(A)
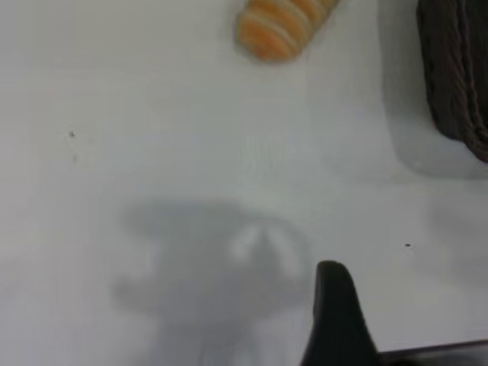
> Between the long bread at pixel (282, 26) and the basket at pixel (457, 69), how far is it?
about 13.6 centimetres
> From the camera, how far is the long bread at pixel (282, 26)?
about 37.5 centimetres
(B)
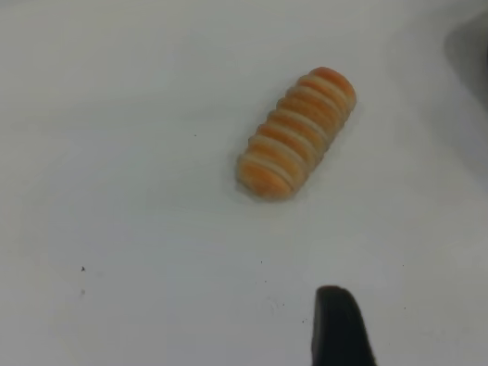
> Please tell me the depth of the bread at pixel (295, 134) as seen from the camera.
about 50.8 centimetres
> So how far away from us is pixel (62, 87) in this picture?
about 57.3 centimetres
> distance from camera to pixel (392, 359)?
about 46.7 centimetres
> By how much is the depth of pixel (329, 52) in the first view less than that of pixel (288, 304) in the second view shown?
6.4 centimetres
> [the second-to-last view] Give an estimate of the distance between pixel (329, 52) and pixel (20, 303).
about 33.7 centimetres
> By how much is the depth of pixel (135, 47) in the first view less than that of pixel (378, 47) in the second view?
20.5 centimetres
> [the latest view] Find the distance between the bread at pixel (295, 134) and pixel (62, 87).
about 24.3 centimetres
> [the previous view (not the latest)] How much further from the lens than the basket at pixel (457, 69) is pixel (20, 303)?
about 5.2 centimetres
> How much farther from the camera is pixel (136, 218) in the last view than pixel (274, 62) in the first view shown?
9.8 centimetres
